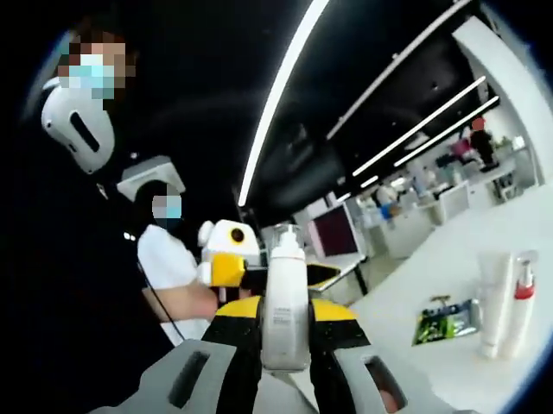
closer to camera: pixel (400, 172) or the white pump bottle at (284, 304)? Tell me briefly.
The white pump bottle at (284, 304) is closer.
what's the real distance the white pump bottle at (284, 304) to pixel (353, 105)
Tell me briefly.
Roughly 11.1 feet in a straight line.
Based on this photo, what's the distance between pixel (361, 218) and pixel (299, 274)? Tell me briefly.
My estimate is 12.0 feet.
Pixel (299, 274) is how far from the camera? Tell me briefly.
Roughly 0.4 feet.
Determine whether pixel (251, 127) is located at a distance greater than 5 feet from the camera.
Yes.
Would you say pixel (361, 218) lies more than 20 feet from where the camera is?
No.
